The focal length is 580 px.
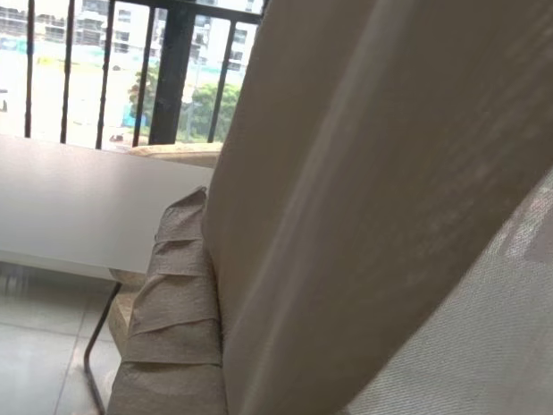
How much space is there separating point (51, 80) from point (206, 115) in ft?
1.74

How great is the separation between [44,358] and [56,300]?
29.2 cm

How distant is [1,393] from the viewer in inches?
62.56

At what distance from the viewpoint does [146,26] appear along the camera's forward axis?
179.1cm

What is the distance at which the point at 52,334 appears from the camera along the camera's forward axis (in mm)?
1839

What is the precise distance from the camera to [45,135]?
1.92 m

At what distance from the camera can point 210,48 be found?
6.069 ft

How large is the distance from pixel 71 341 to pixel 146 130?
30.01 inches

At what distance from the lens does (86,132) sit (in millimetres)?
1936

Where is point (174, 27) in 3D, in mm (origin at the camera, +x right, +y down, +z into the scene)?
(-317, -559, 1806)

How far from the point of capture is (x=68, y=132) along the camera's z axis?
192.7 centimetres

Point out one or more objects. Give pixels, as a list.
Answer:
- curtains (392,136)

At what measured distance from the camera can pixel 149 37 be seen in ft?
5.94

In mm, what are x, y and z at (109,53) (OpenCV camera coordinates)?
(-530, -492, 1811)

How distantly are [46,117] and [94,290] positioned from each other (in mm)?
659
